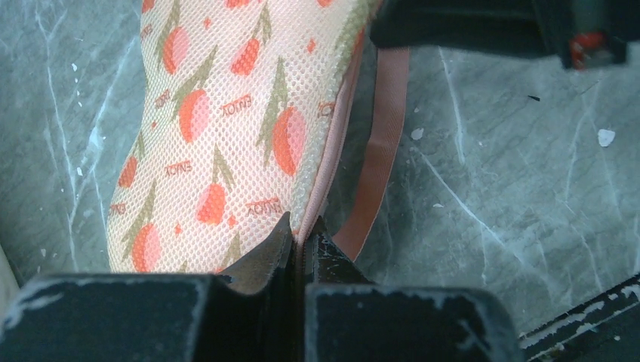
closer to viewer pixel (269,170) vs pixel (52,54):
pixel (269,170)
pixel (68,102) compared to pixel (477,207), nearer:
pixel (477,207)
additional distance pixel (620,214) beyond pixel (296,56):
3.1 centimeters
line length pixel (52,54) to pixel (388,202):
28.4 centimeters
measured depth of pixel (388,202):
20.6 centimeters
spatial distance pixel (68,102) to pixel (296,56):
20.8 centimeters
